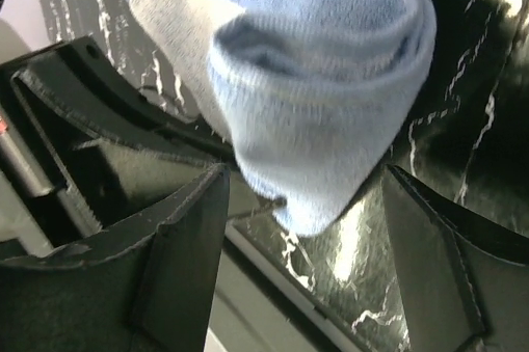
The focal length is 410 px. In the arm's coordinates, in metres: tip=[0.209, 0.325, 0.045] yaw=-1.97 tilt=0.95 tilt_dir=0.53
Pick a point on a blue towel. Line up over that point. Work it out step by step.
Blue towel: at (297, 96)
Where the gripper would land: (319, 168)
Gap right in the image ≈ 0.004 m
Gap up in the image ≈ 0.032 m
Image right, in the arm's axes = (cos(yaw), sin(yaw)) = (cos(-1.97), sin(-1.97)) = (-0.389, -0.921)
Image up, in the arm's axes = (-sin(yaw), cos(yaw)) = (0.921, -0.389)
Move = gap right · image right + gap up · image up = 0.004 · (-0.389, -0.921) + 0.032 · (0.921, -0.389) = (0.028, -0.016) m
Goal = tip + move = (0.209, 0.325) + (0.028, -0.016) = (0.237, 0.309) m
Distance to move = √(0.028² + (-0.016)²) = 0.032 m
Lined up before moving (within 0.02 m)? 0.032 ≥ 0.02, so no
